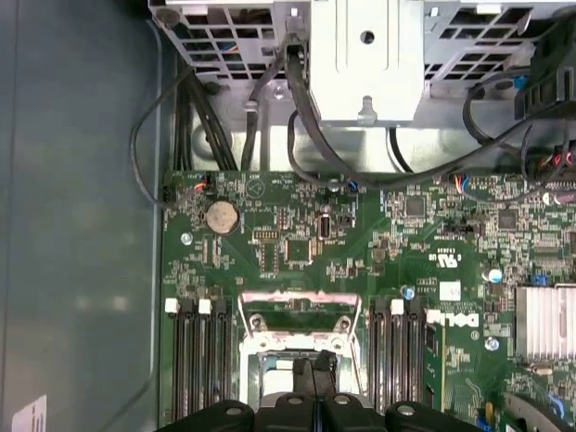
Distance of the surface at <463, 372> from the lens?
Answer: 229 mm.
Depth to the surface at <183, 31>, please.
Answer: 189 mm.
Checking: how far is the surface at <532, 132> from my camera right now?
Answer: 236 mm.
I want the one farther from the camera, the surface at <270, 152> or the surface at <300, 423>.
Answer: The surface at <270, 152>.
